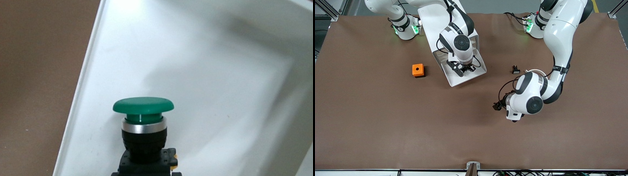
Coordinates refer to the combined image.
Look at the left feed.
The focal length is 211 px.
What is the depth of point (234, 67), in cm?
22.9
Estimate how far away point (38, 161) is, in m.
0.271
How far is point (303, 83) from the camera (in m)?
0.239
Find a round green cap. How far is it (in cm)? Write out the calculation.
Pixel: (143, 107)
Opposite edges: (114, 111), (168, 111)
Apparent span = 168 - 114 = 54 px
Actual span: about 3.6 cm
Distance from the camera = focal length * actual span / apparent span = 211 * 3.6 / 54 = 14.1 cm
